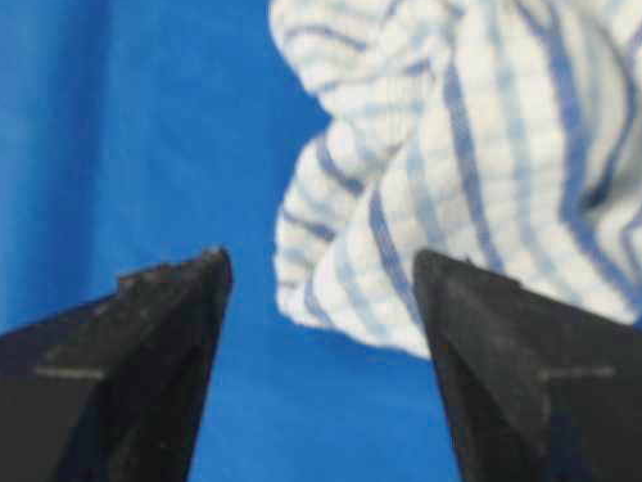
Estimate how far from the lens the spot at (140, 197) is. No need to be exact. 288 mm or so.
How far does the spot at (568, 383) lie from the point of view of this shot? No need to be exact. Approximately 81 mm.
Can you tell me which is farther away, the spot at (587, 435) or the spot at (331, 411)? The spot at (331, 411) is the more distant one.
